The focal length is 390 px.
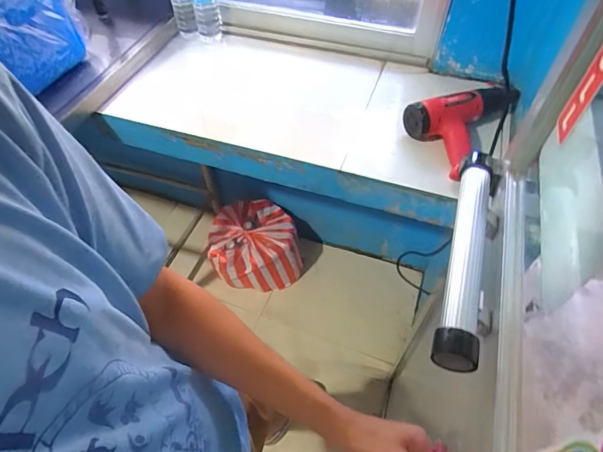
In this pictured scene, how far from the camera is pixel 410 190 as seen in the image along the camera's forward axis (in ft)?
2.493

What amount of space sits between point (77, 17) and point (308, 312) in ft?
3.893

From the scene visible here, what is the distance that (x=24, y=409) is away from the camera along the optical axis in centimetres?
19.9

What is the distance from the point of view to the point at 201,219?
1.563 meters

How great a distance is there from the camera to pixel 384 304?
1518 mm

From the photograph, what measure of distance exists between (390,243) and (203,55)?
968mm

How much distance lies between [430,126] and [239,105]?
2.079ft

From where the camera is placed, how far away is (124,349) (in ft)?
0.953

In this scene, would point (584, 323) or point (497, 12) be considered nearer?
point (497, 12)

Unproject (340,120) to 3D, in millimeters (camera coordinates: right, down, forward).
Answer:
(116, -311, 1159)

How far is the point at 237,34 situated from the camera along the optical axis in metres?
1.057

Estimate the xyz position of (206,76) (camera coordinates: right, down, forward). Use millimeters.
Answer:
(-278, -438, 1152)

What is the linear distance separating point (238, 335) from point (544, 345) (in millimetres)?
1531

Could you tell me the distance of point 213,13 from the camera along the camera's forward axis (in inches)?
40.34

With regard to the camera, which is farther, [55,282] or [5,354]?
[55,282]

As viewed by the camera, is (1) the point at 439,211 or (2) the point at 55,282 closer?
(2) the point at 55,282

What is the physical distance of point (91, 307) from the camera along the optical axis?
9.53 inches

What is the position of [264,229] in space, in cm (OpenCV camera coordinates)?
(-13.9, 1.4, 146.4)

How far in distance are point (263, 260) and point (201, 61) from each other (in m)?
0.683

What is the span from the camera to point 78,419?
0.763 feet

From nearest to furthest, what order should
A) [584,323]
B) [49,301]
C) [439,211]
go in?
[49,301] → [439,211] → [584,323]

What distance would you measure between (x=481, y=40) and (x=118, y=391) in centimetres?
97.6

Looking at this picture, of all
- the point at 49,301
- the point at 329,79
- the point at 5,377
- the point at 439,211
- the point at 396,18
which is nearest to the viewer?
the point at 5,377
